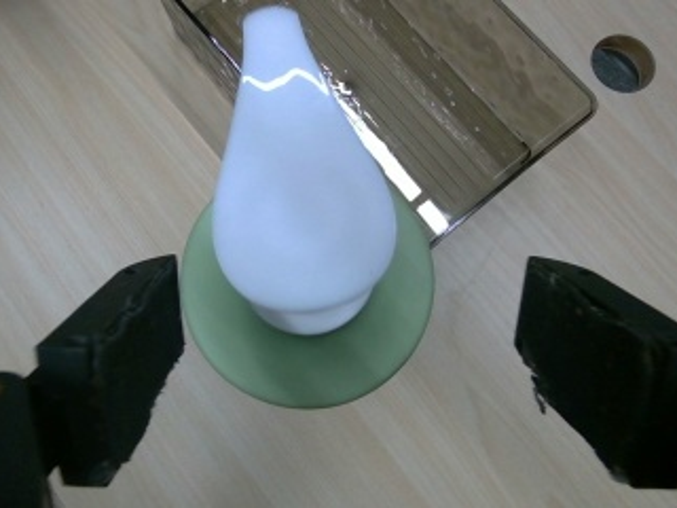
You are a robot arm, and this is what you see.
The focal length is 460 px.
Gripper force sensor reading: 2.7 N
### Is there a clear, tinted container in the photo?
Yes, there is.

### the spot at pixel (136, 64) vs the spot at (303, 200), which is further away
The spot at pixel (136, 64).

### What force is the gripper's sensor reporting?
2.7 N

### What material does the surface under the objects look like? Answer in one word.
Wood

### Which is farther from the spot the photo was taken from, the spot at pixel (278, 432) or the spot at pixel (176, 45)?
The spot at pixel (176, 45).

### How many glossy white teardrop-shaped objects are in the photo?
There is one glossy white teardrop-shaped object.

### How far does the spot at pixel (147, 106) lie from the point of view of this shot?
13.4 in.

### Say the depth of the spot at pixel (293, 451).
11.9 in.

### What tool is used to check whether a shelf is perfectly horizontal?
A spirit level

